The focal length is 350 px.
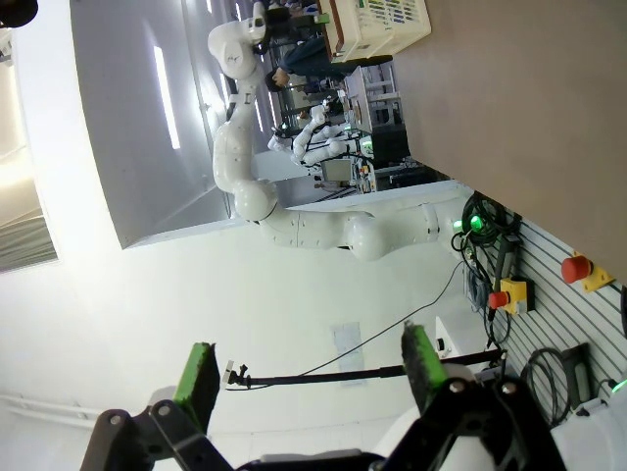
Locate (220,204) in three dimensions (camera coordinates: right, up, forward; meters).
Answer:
(-1.198, 0.489, 4.451)

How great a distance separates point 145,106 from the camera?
2688 millimetres

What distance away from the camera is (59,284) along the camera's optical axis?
7.278 feet

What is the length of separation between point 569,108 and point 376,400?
8.326 ft

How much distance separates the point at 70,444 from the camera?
2339mm

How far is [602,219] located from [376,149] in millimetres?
1924

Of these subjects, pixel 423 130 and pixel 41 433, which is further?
pixel 41 433

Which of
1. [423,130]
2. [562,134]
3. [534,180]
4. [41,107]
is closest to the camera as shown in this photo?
[562,134]

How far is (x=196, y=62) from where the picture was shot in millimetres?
3863

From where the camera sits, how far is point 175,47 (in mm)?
3274

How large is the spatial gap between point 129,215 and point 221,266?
2.993 feet

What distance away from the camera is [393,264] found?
2068mm

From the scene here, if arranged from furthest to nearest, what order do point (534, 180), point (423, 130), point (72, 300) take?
point (72, 300)
point (423, 130)
point (534, 180)

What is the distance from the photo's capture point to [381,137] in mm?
2106

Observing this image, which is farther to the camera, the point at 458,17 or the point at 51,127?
the point at 51,127

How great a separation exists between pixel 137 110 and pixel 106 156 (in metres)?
0.670

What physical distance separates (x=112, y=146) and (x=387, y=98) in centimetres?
355.5

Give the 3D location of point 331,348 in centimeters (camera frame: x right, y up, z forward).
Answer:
(12.4, -71.3, 228.1)

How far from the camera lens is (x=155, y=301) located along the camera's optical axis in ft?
7.392

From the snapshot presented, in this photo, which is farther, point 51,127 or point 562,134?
point 51,127

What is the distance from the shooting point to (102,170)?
205.7 centimetres

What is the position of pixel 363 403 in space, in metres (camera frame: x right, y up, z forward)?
(0.385, -1.221, 2.454)

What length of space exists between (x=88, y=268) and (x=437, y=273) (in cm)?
240.0
